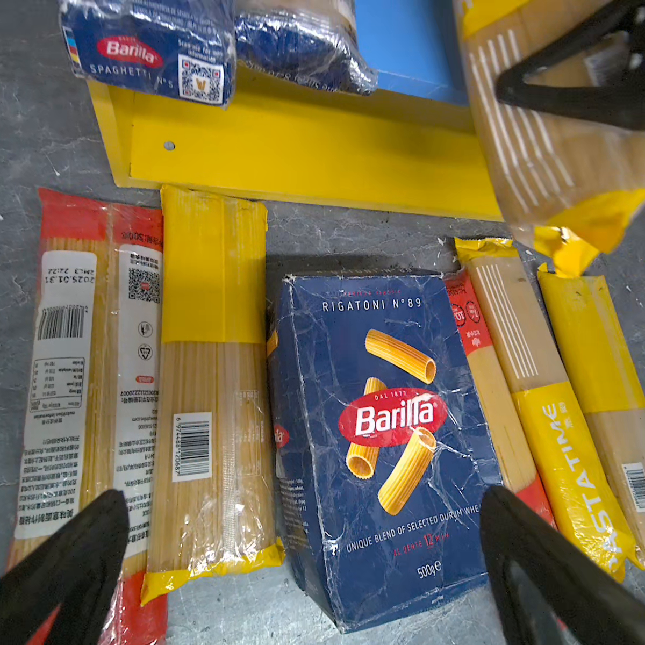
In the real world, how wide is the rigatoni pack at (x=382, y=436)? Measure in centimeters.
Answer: 15 centimeters.
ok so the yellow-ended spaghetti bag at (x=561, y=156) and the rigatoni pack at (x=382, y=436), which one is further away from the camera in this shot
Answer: The rigatoni pack.
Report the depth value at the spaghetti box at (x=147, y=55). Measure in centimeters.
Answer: 15 centimeters.
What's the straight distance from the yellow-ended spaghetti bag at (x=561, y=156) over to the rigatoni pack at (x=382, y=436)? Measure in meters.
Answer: 0.19 meters.
